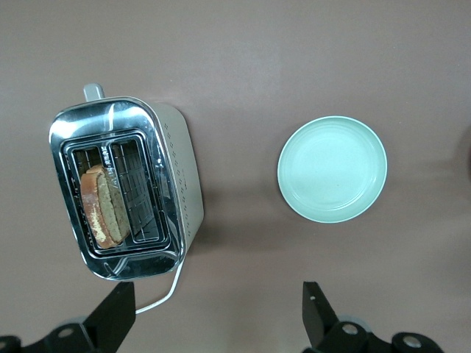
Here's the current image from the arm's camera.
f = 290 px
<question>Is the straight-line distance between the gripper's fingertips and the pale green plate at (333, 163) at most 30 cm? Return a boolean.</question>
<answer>False</answer>
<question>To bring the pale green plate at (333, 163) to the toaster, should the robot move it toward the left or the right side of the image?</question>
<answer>Left</answer>
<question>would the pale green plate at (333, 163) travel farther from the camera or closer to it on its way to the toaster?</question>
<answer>Closer</answer>
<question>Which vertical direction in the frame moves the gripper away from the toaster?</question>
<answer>Down</answer>
